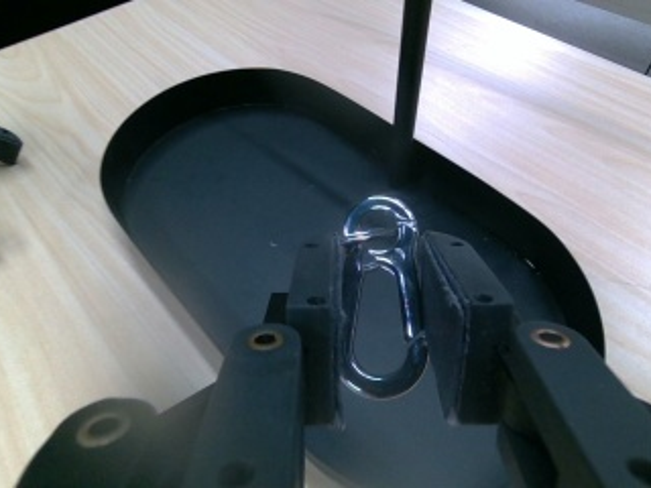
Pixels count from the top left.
* **camera range to the spot at x=588, y=21 (meters):** 1.275
* **camera range to the silver snap hook at x=379, y=306 (meters):** 0.223
* **camera range to the black oval tray at x=163, y=131 (meters):** 0.311
* **camera range to the spot at x=377, y=186 (meters):** 0.273
* **camera range to the spot at x=62, y=334 (meters):** 0.228
* **camera range to the spot at x=196, y=285 (meters):** 0.239
* **the spot at x=324, y=310 depth value (meters):** 0.074
* **direct distance the spot at x=586, y=267–the black oval tray at x=163, y=131 (meters):** 0.281
